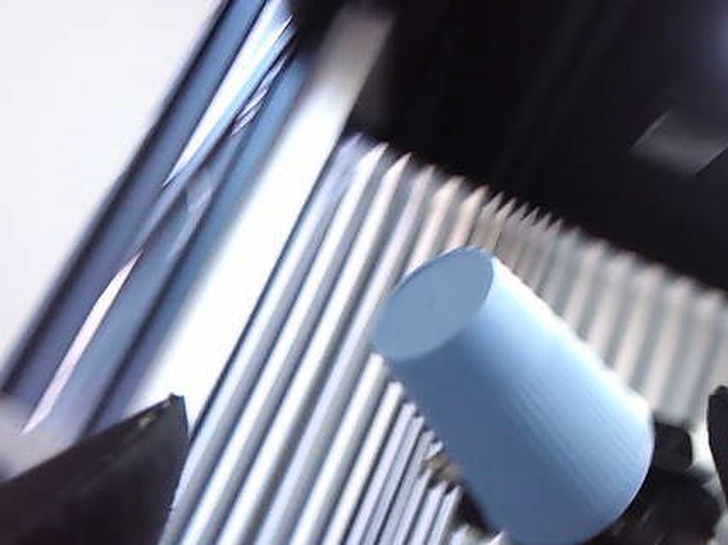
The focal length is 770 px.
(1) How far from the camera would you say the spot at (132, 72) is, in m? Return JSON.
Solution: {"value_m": 1.460}
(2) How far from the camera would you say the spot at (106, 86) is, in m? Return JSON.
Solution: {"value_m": 1.404}
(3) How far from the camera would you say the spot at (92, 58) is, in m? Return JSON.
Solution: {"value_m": 1.328}
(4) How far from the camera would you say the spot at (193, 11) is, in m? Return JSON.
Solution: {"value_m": 1.589}
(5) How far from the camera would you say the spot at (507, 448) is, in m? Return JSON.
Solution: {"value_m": 0.285}
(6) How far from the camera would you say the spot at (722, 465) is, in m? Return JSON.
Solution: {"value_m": 0.122}
